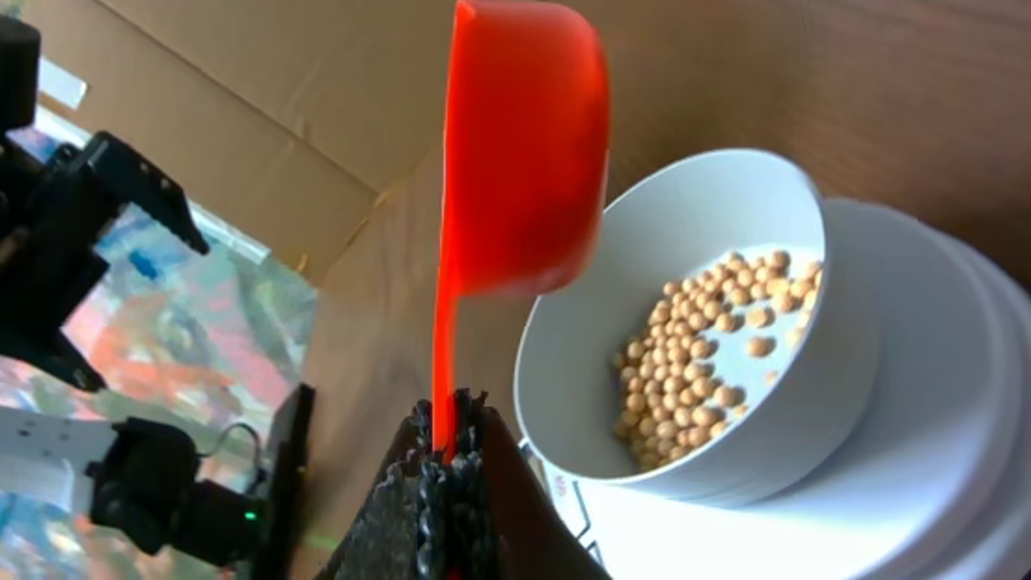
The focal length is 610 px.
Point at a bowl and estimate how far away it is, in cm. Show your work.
Pixel: (731, 200)
Opposite edges: (668, 497), (742, 149)
Size in the image = √((742 - 668)² + (497 - 149)²) = 356 px
Actual size ≈ 11.1 cm
Distance = focal length · actual size / size in the image = 610 · 11.1 / 356 = 19.0 cm
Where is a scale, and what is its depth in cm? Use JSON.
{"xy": [914, 506], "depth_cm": 14.5}
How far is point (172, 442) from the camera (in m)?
0.553
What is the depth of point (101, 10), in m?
0.894
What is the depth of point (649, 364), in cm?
22.9
